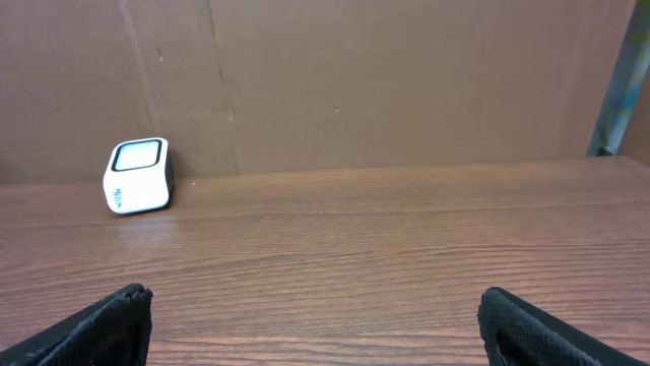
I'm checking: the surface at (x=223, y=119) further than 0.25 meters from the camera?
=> Yes
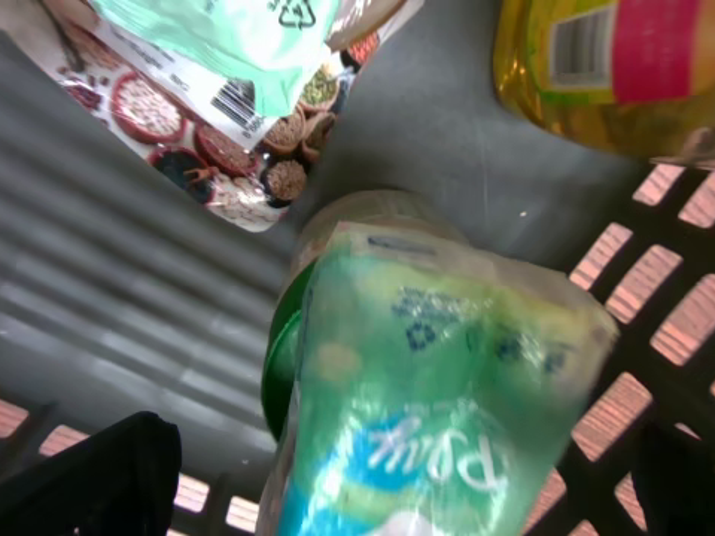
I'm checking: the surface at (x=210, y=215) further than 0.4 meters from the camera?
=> No
